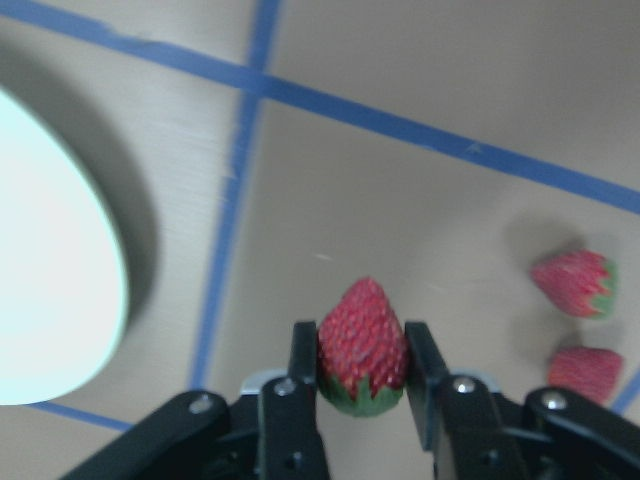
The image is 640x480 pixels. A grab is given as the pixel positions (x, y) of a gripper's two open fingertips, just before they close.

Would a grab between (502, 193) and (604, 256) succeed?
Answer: No

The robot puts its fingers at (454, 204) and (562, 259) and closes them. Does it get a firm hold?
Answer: No

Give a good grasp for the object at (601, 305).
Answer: [[522, 301], [627, 240]]

